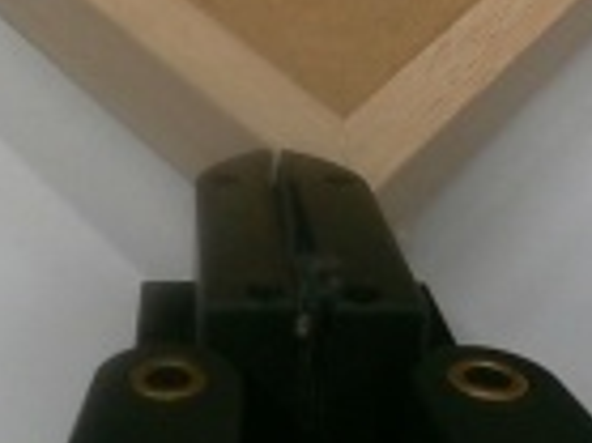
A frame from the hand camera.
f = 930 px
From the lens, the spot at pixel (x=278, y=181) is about 0.093 m away.
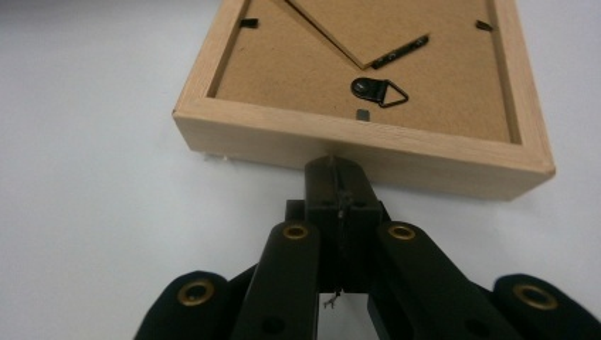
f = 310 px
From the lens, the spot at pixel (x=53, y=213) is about 0.141 m away.
